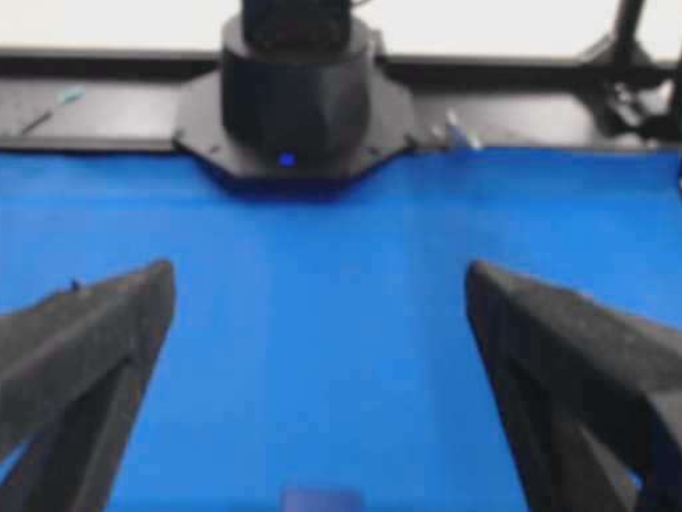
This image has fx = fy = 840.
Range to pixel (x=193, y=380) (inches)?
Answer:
20.1 in
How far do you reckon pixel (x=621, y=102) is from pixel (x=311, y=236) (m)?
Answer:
0.356 m
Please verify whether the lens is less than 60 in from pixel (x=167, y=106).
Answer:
yes
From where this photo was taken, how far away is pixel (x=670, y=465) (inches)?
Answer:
3.5 in
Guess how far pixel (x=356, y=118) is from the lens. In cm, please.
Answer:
68.0 cm
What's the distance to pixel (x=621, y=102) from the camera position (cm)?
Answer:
79.4 cm
